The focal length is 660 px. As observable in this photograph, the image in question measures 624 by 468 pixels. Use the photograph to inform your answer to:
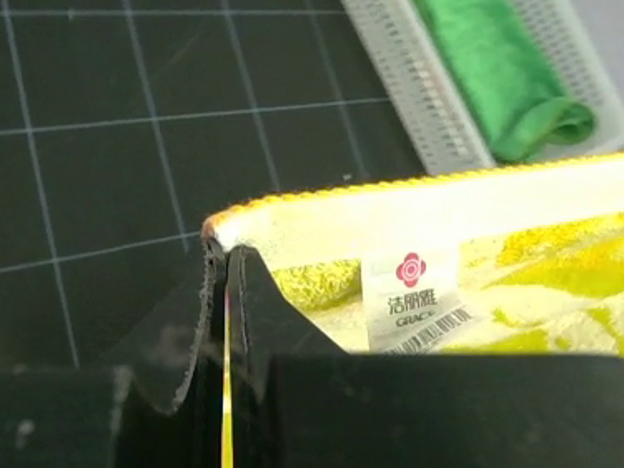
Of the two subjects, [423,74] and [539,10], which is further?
[539,10]

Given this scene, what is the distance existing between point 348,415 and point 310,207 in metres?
0.126

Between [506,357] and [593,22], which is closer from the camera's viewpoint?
[506,357]

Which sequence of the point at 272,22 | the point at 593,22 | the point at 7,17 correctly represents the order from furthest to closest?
the point at 593,22, the point at 272,22, the point at 7,17

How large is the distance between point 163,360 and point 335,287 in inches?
3.88

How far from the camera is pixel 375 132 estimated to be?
0.695 metres

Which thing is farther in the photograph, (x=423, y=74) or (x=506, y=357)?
(x=423, y=74)

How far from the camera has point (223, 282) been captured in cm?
11.5

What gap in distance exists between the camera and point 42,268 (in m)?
0.480

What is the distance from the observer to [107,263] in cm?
50.8

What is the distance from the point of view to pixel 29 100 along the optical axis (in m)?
0.505

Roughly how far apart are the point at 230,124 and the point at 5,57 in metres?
0.205

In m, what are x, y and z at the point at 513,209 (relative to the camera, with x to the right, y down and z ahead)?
(0.057, -0.007, 0.194)

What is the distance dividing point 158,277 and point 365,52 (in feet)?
1.164

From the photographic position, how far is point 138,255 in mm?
523

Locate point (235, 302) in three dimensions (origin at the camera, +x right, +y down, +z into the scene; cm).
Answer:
(-1.2, 1.1, 10.4)

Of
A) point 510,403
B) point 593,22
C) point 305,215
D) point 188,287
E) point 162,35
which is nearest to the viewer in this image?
point 510,403

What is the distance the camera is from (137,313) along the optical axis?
1.679 ft

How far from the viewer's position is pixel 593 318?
286 millimetres

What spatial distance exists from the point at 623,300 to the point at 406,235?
0.490 ft

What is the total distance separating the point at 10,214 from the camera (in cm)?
47.7

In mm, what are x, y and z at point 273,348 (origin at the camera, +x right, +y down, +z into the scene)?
(-5, 14, 85)

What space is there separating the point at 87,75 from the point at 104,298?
19.3 centimetres
